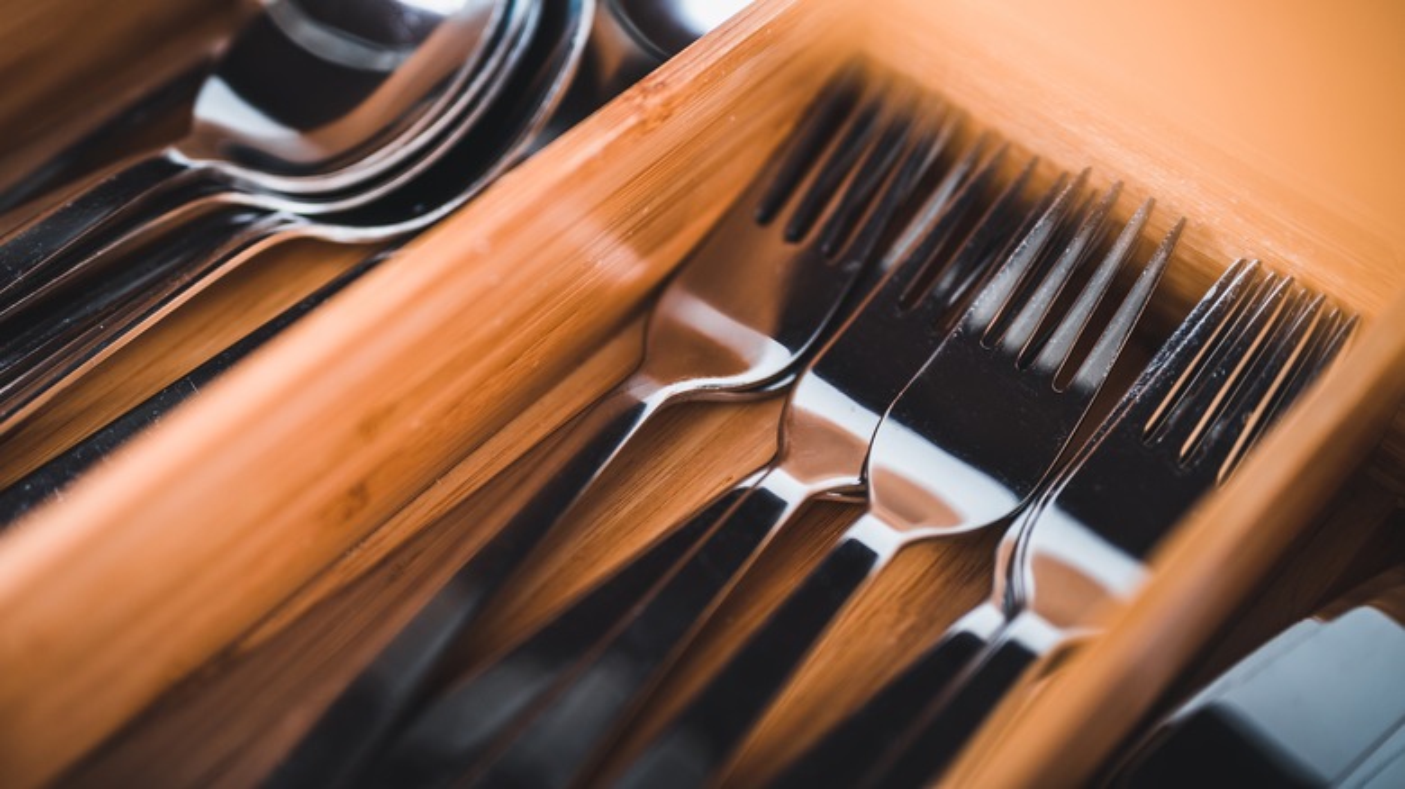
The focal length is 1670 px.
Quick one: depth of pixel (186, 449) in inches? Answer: Roughly 9.4 inches
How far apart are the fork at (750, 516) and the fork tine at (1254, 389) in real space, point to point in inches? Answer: Roughly 3.4 inches
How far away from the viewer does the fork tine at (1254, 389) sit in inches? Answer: Roughly 11.0 inches
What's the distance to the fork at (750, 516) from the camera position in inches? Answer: Roughly 10.7 inches
